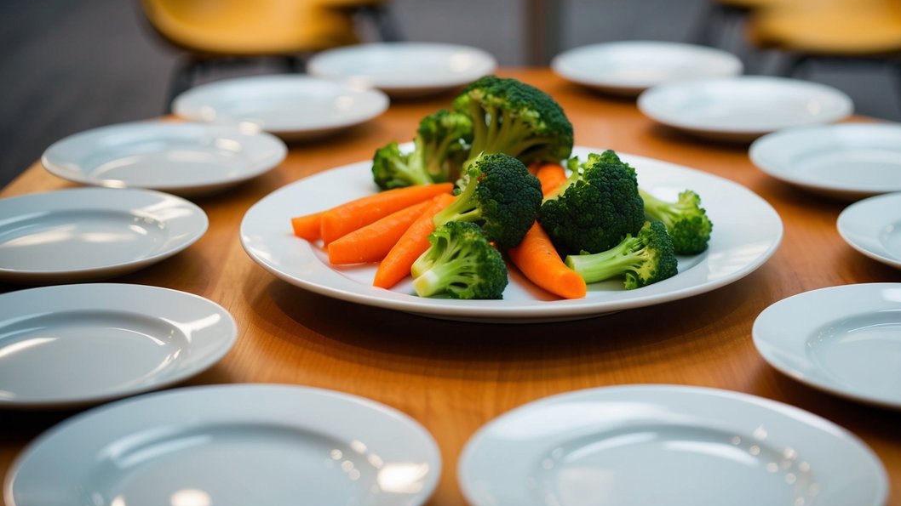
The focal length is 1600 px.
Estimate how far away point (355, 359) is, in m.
1.009
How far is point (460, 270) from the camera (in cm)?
102.7
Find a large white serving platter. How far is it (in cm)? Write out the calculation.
Position in the image: (522, 297)
Endpoints: (245, 247), (777, 243)
Size in pixels = sqrt((777 - 245)^2 + (247 - 243)^2) = 532 px
Actual size ≈ 36.2 cm
Depth = focal length * actual size / size in pixels = 1600 * 36.2 / 532 = 108.9 cm
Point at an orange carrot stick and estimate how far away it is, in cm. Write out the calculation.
Position in the image: (373, 208)
Endpoints: (319, 228), (450, 184)
Size in pixels = sqrt((450 - 319)^2 + (228 - 184)^2) = 138 px
Actual size ≈ 9.8 cm
Depth = focal length * actual size / size in pixels = 1600 * 9.8 / 138 = 113.6 cm
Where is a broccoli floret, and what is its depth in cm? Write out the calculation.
Position in the image: (514, 121)
Endpoints: (457, 97), (572, 145)
Size in pixels = sqrt((572 - 457)^2 + (145 - 97)^2) = 125 px
Actual size ≈ 9.2 cm
Depth = focal length * actual size / size in pixels = 1600 * 9.2 / 125 = 117.8 cm
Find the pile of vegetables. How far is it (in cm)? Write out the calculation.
Position in the image: (505, 205)
Endpoints: (295, 218), (707, 218)
Size in pixels = 707 - 295 = 412 px
Actual size ≈ 27.9 cm
Depth = focal length * actual size / size in pixels = 1600 * 27.9 / 412 = 108.3 cm
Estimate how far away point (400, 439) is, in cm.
87.8
